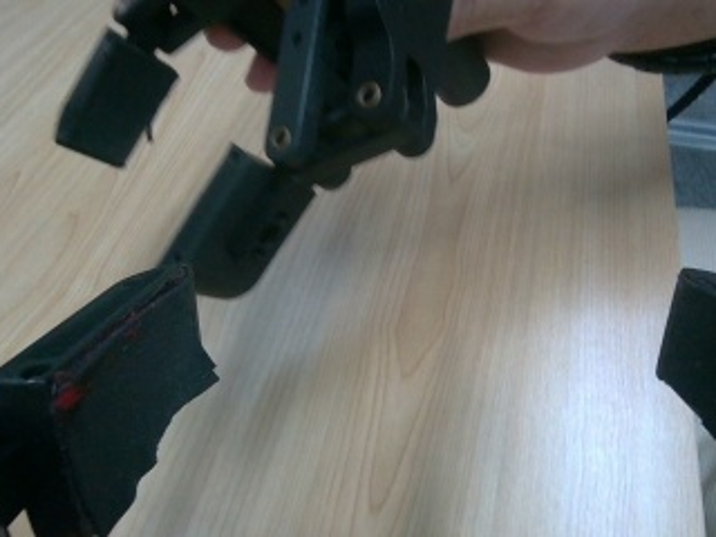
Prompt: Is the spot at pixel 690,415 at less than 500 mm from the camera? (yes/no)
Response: Yes.

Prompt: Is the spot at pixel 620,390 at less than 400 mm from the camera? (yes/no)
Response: Yes.

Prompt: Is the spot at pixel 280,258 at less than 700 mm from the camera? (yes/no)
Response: Yes.

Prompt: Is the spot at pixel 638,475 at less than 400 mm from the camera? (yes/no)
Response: Yes.

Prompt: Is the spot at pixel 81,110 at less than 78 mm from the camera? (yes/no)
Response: No.

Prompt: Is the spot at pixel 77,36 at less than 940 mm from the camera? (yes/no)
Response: Yes.

